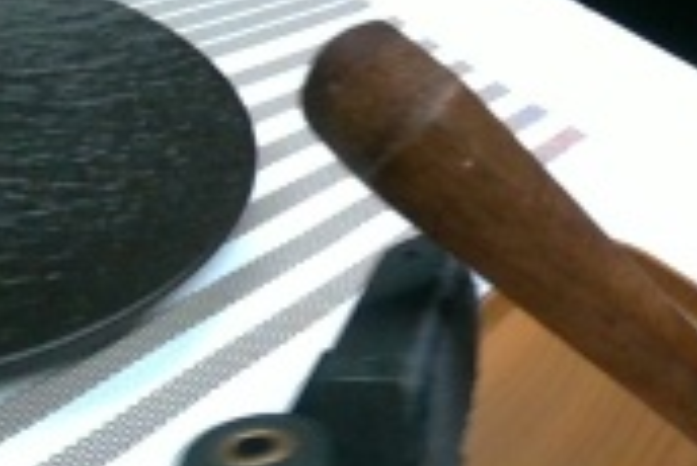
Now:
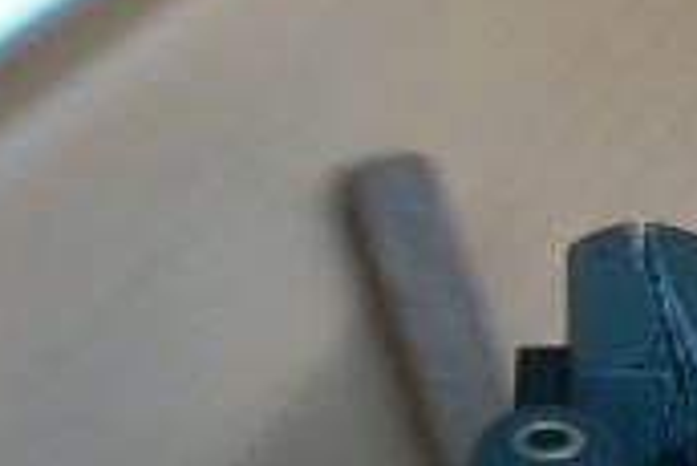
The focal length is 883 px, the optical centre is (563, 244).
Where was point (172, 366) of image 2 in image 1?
out of view
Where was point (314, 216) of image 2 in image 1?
out of view
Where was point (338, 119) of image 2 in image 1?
out of view
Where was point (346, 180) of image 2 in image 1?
out of view
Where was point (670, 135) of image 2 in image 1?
out of view
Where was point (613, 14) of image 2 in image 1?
out of view
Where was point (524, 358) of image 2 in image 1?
on the gripper
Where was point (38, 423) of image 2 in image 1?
out of view
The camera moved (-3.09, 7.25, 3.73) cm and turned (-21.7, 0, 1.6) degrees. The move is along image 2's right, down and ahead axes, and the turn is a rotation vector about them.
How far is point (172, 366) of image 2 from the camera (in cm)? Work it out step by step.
Same point in image 1: out of view, so can't triangulate
Estimated depth ≈ 13.2 cm
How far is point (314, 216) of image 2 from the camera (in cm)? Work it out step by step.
Same point in image 1: out of view, so can't triangulate
Estimated depth ≈ 15.0 cm
